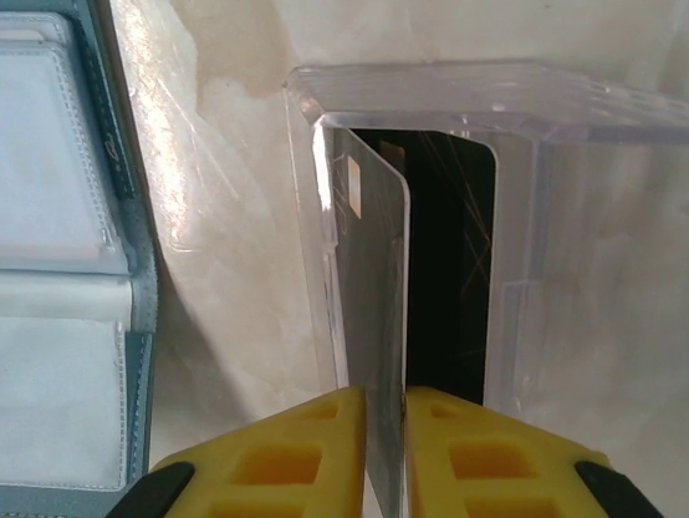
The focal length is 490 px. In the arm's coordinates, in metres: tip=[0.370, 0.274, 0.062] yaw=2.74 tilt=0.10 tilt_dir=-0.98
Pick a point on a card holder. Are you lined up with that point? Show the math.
Card holder: at (71, 284)
Spot straight below the gripper: (399, 278)
Gap right in the image ≈ -0.097 m
Gap up in the image ≈ -0.003 m
Image right, in the arm's axes = (cos(yaw), sin(yaw)) = (cos(2.74), sin(2.74)) = (-0.920, 0.391)
Image up, in the arm's axes = (-sin(yaw), cos(yaw)) = (-0.391, -0.920)
Move = gap right · image right + gap up · image up = -0.097 · (-0.920, 0.391) + (-0.003) · (-0.391, -0.920) = (0.090, -0.035) m
Goal = tip + move = (0.370, 0.274) + (0.090, -0.035) = (0.460, 0.239) m
Length of the move = √(0.090² + (-0.035)²) = 0.097 m
Lined up (within 0.02 m)? 0.097 ≥ 0.02, so no
